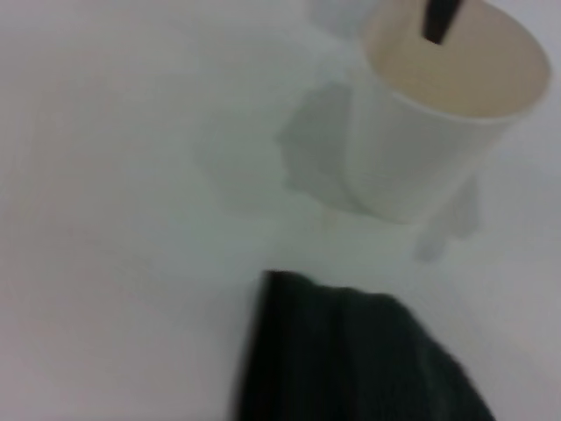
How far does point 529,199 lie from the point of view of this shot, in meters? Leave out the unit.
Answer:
0.275
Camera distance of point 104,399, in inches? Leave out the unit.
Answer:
7.9
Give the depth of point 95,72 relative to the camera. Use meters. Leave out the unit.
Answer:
0.287
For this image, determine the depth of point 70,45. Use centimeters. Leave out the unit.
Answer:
29.5
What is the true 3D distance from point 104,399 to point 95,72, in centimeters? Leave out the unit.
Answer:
17.1
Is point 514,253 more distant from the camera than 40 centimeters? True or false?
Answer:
false
